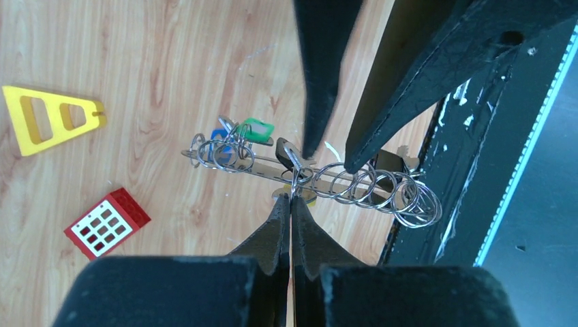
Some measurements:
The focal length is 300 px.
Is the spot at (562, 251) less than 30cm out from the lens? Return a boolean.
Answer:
false
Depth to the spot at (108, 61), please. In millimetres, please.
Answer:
391mm
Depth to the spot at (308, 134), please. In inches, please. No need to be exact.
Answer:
5in
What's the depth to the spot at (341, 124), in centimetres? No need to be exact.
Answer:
39cm
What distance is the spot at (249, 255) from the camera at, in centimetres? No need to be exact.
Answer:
8cm
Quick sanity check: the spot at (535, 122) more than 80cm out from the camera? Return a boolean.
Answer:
false
